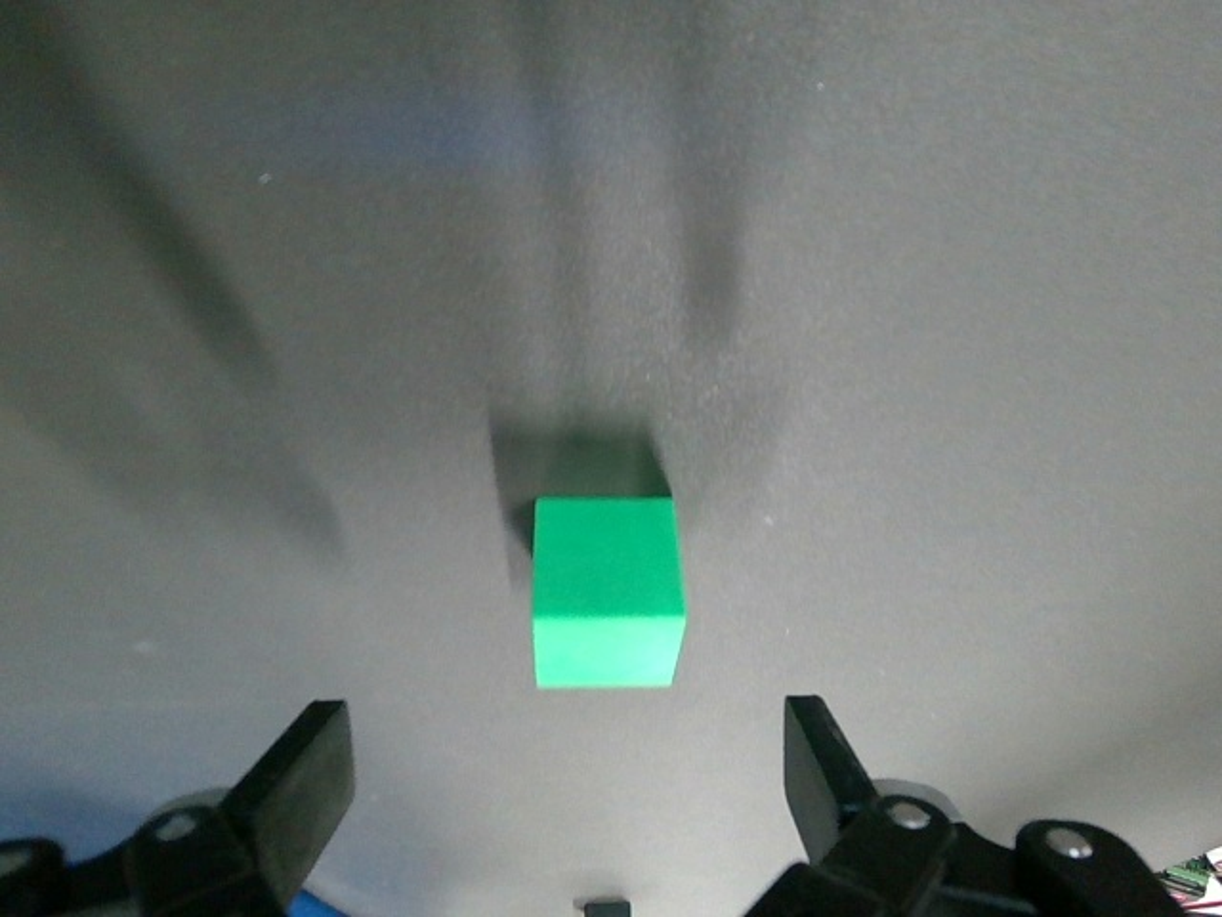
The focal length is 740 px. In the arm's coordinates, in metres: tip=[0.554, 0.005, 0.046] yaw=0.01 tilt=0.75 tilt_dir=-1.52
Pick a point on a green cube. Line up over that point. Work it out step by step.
Green cube: pixel (608, 572)
Going straight down, the gripper lands at: (569, 671)
Gap right in the picture ~ 0.010 m
Gap up in the picture ~ 0.021 m
Picture right, in the arm's axes = (cos(yaw), sin(yaw)) = (cos(0.01), sin(0.01)) = (1.000, 0.010)
Picture up, in the arm's axes = (-sin(yaw), cos(yaw)) = (-0.010, 1.000)
Move = gap right * picture right + gap up * picture up = 0.010 * (1.000, 0.010) + 0.021 * (-0.010, 1.000) = (0.010, 0.021) m
Goal = tip + move = (0.554, 0.005) + (0.010, 0.021) = (0.564, 0.026) m
Distance to move = sqrt(0.010**2 + 0.021**2) = 0.023 m
Already lined up (within 0.02 m)? 0.023 >= 0.02, so no
